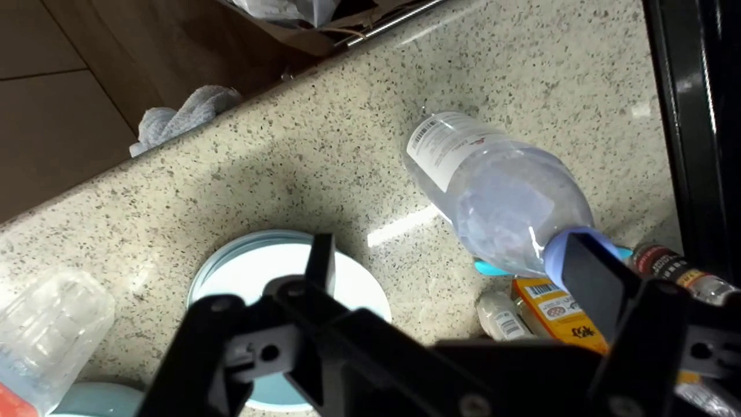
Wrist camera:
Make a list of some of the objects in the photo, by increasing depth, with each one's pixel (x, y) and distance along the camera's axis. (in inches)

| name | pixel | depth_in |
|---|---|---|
| yellow box | [556, 311] | 18.1 |
| gray cloth | [157, 125] | 18.5 |
| light blue plate | [483, 267] | 19.0 |

